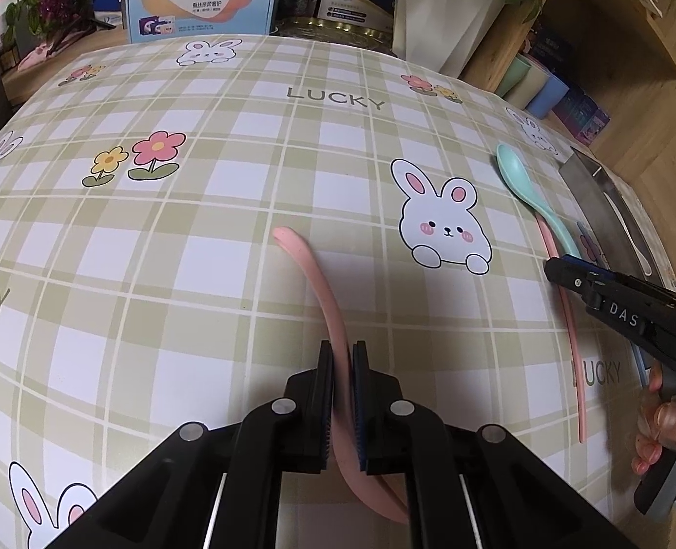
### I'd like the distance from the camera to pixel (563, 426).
5.3 inches

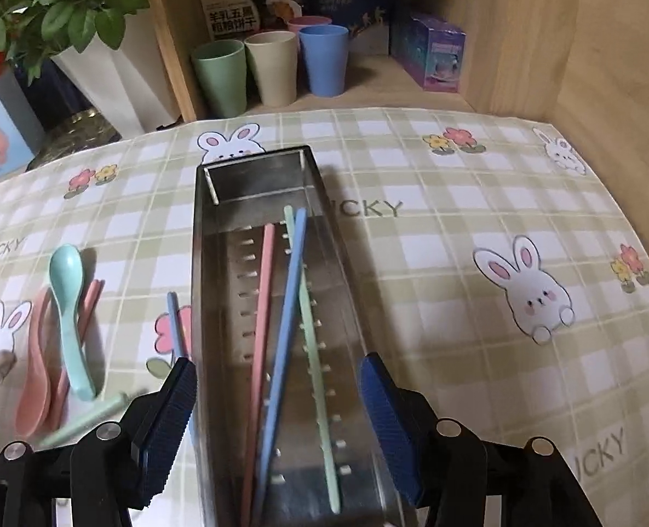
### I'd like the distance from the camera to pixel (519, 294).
9.2 inches

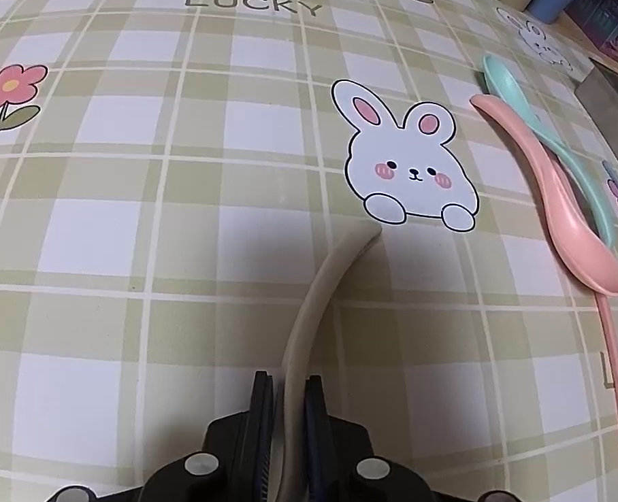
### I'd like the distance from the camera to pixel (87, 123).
6.4 inches

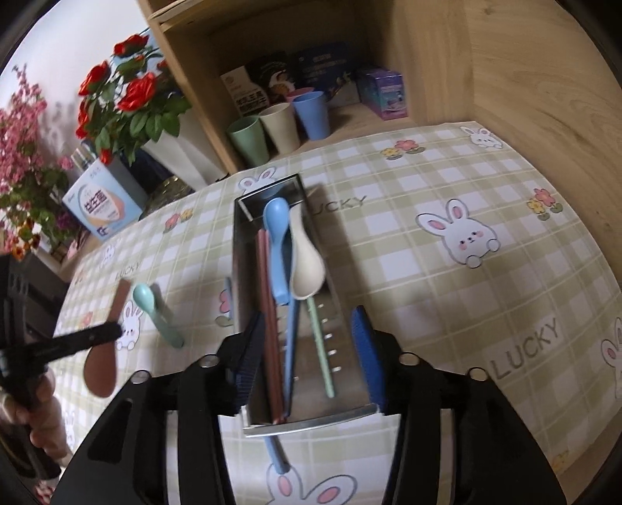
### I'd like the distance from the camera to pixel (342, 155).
15.1 inches

